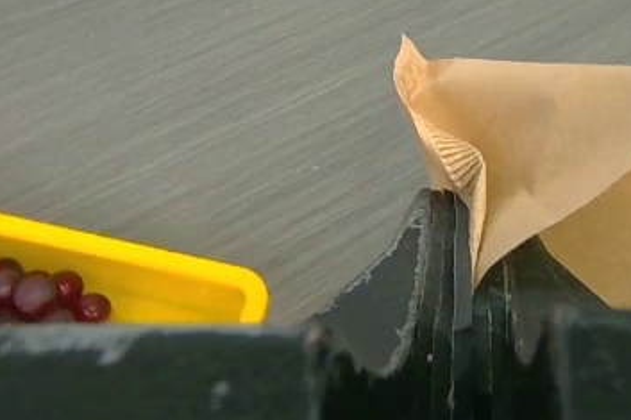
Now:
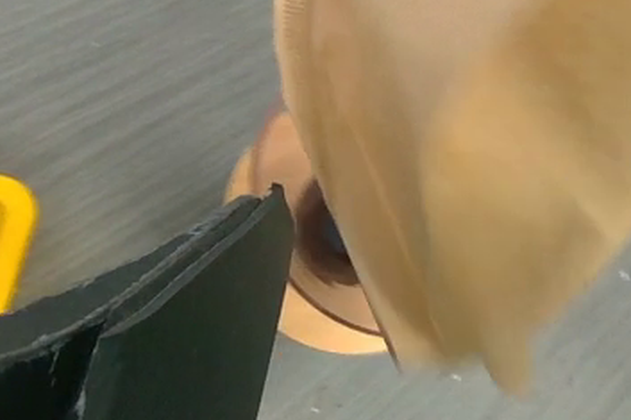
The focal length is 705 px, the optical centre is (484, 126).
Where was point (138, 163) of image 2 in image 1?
[349, 268]
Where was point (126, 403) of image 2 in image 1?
on the gripper
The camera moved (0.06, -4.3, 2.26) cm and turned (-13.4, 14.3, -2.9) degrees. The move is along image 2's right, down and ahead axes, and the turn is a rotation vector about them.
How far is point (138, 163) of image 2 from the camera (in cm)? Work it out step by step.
Same point in image 1: (349, 268)
Lens distortion: small
Without the rotation = (349, 268) rotated by (13.4, -14.3, 2.9) degrees = (154, 93)
Disparity in y = 93 - 163 = -70 px
Pixels from centre = 93 - 126 = -33 px
Depth = (focal length * move down - pixels from centre * move ahead) / disparity = (705 * (-4.3) - (-33) * 2.26) / (-70) = (-3031.5 - (-74.58)) / (-70) = -2956.92 / (-70) = 42.2 cm
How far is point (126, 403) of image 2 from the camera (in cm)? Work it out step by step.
Same point in image 1: it moves with the camera, so can't triangulate
Depth ~ 7.9 cm
